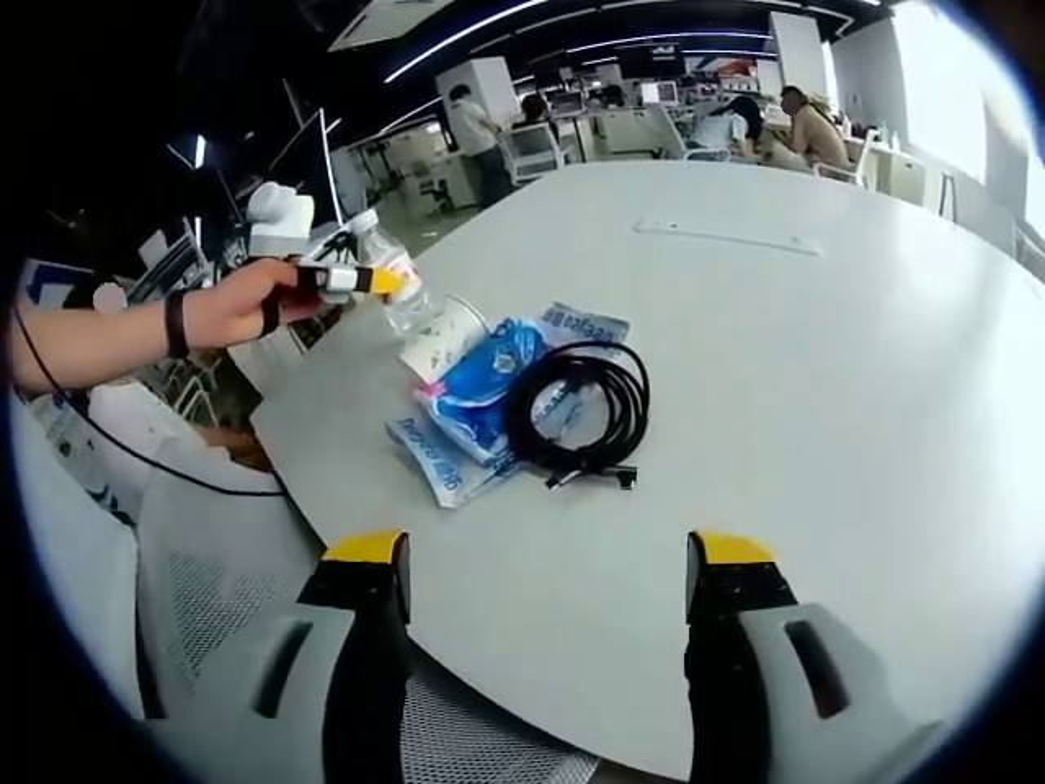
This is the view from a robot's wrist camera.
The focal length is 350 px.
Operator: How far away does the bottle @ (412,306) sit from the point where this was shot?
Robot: ~38.7cm
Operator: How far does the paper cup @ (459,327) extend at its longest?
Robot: ~8.3cm
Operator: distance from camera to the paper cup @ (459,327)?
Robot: ~31.5cm
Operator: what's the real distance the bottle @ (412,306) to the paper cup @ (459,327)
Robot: ~11.3cm
